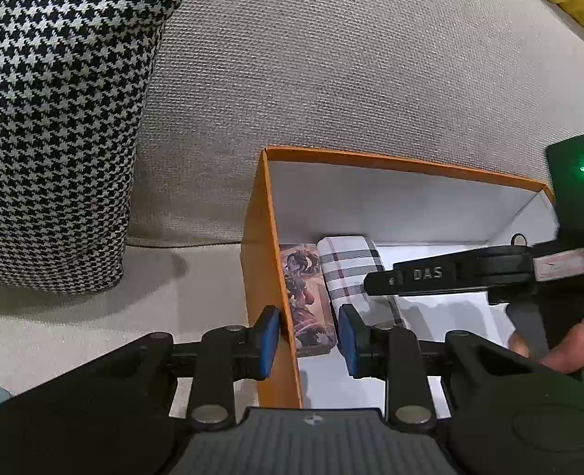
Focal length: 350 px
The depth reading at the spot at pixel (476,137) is 25.0 cm.
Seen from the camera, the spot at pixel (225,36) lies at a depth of 17.4 cm.
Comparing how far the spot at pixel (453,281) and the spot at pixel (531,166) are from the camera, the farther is the spot at pixel (531,166).
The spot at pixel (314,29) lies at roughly 18.1 cm from the camera.
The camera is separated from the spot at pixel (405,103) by 22.3 cm.
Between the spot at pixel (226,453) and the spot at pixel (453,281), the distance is 16.0 cm.
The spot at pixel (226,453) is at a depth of 4.9 cm.
